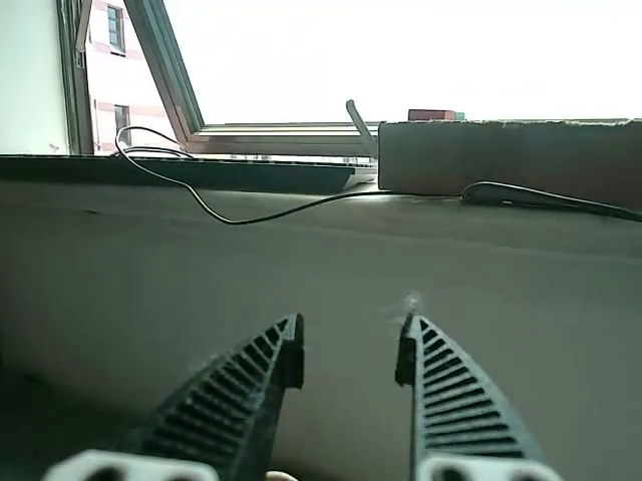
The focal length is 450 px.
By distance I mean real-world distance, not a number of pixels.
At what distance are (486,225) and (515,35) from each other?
0.40 m

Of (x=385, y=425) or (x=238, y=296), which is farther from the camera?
(x=238, y=296)

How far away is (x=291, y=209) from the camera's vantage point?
13.66 inches

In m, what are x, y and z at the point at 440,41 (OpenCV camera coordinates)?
(0.146, -0.270, 0.614)

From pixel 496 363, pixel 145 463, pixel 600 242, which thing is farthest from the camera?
pixel 496 363

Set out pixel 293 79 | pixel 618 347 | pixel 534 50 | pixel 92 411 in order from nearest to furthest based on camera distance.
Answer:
pixel 618 347 → pixel 92 411 → pixel 534 50 → pixel 293 79

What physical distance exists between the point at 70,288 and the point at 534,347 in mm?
489

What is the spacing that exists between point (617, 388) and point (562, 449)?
0.213 ft

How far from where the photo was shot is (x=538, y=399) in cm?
34.1

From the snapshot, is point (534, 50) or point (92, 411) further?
point (534, 50)

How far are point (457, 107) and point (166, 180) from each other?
1.455 feet

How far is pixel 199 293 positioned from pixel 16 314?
0.990ft

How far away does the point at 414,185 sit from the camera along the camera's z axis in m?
0.32

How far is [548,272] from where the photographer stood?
0.32m

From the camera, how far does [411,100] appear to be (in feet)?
2.21

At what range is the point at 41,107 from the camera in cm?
62.4

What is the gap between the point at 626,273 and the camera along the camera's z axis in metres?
0.29

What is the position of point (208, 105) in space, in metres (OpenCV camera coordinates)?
(-0.223, -0.242, 0.810)

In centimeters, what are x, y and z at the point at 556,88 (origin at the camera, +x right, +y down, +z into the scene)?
(29.6, -20.2, 60.1)

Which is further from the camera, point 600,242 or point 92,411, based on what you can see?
point 92,411

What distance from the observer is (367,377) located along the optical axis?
1.293 ft

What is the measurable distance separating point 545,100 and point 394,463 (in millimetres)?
499

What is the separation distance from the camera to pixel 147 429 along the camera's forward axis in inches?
3.24
